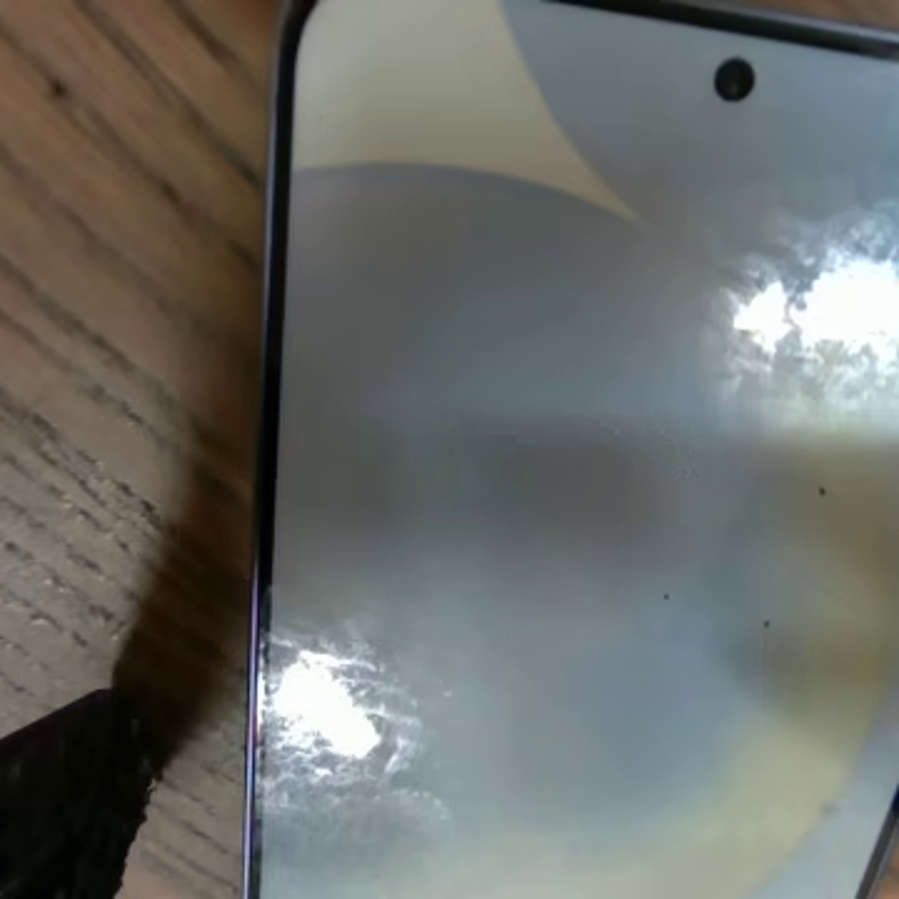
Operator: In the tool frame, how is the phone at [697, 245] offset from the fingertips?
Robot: 1.6 centimeters to the right, 5.5 centimeters up, 1.0 centimeters forward
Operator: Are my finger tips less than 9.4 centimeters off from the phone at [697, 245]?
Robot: Yes
